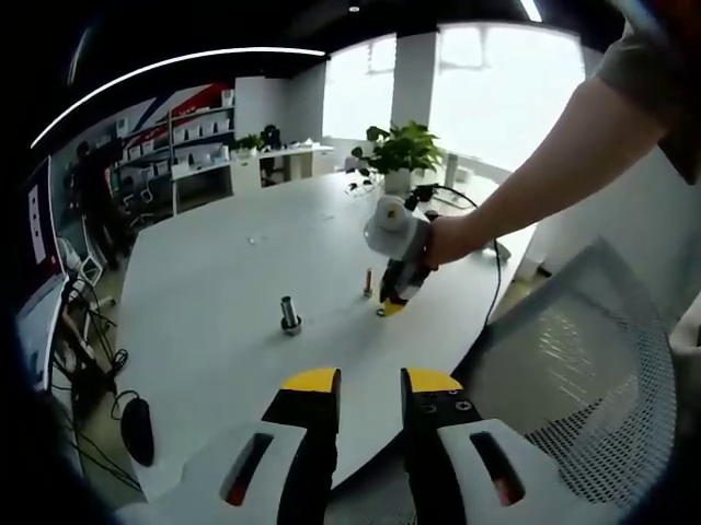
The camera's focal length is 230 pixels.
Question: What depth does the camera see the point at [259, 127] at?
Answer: Its depth is about 4.52 m.

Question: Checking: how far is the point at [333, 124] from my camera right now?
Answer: The camera is 3.83 m from the point at [333, 124].

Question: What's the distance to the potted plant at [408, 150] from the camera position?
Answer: Estimated at 0.93 m.

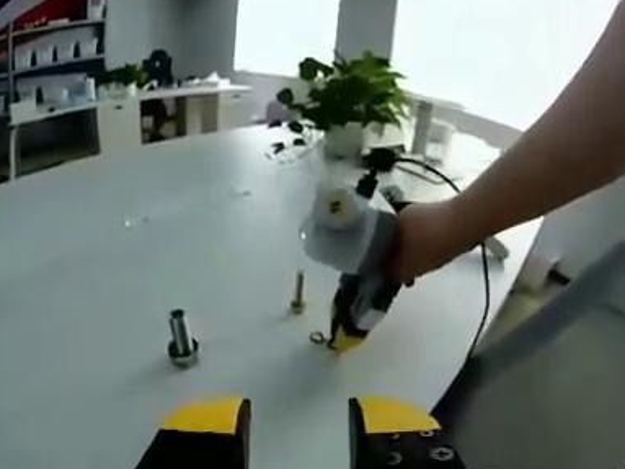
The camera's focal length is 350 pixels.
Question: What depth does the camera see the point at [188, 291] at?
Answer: Its depth is about 0.45 m.

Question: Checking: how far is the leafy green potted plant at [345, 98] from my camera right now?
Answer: The camera is 0.99 m from the leafy green potted plant at [345, 98].

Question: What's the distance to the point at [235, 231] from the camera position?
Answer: Estimated at 0.61 m.

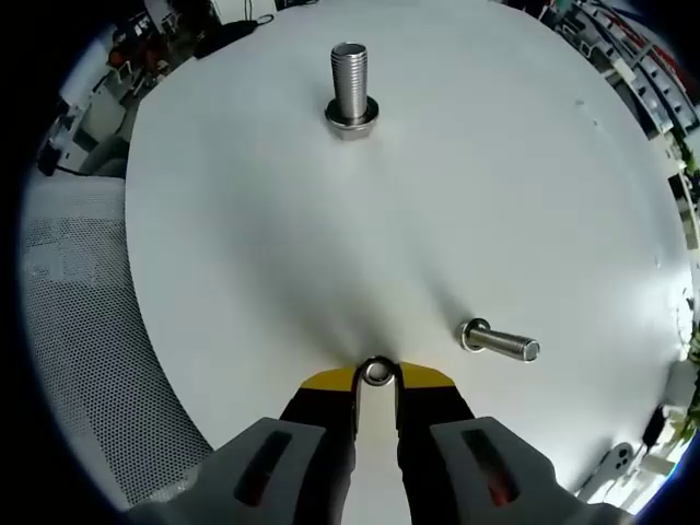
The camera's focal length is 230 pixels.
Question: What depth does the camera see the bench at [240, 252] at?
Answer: Its depth is about 0.13 m.

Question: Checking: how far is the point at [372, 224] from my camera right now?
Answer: The camera is 0.13 m from the point at [372, 224].

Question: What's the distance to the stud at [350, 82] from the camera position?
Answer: Estimated at 0.09 m.

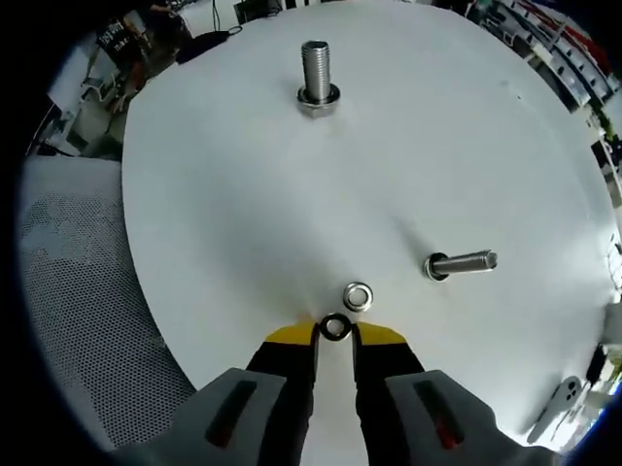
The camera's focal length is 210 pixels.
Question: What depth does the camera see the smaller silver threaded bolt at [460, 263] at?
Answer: Its depth is about 0.09 m.

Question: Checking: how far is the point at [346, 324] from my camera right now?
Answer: The camera is 0.12 m from the point at [346, 324].

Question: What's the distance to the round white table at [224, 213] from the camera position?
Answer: Estimated at 0.14 m.

